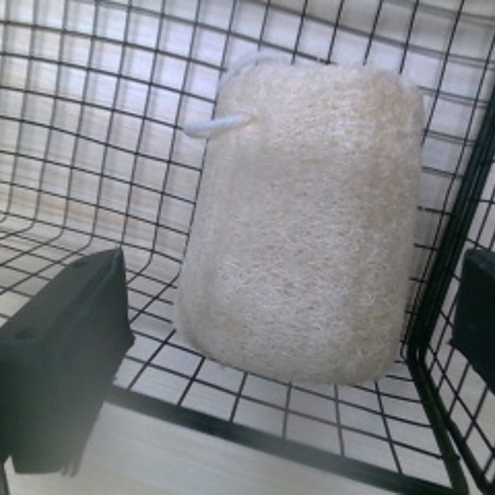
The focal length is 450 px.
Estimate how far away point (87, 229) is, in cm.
18.7
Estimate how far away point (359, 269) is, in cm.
10.8
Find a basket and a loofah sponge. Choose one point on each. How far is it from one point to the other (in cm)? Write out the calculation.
Basket: at (9, 161), depth ≈ 18.9 cm
Loofah sponge: at (289, 304), depth ≈ 10.8 cm
Gap in the image plane ≈ 12.2 cm
Depth gap = 18.9 - 10.8 = 8.1 cm
Straight-line distance = sqrt(gap in the image plane^2 + depth gap^2) = sqrt(12.2^2 + 8.1^2) = 14.6 cm
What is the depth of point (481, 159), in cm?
15.6
